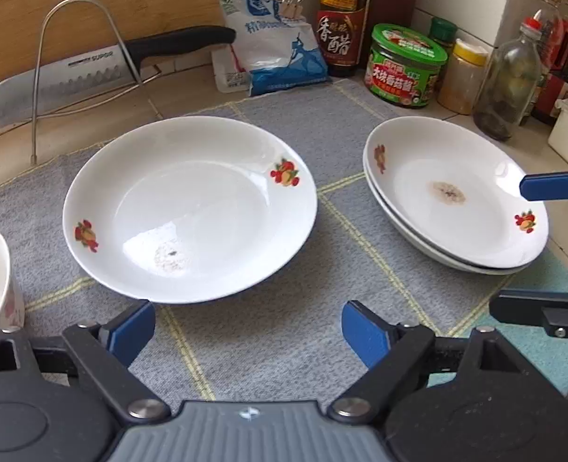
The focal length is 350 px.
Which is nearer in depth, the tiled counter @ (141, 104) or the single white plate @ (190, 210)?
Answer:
single white plate
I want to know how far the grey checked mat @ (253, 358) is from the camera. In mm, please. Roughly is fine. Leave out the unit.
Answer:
197
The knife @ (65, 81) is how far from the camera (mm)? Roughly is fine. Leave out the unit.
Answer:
268
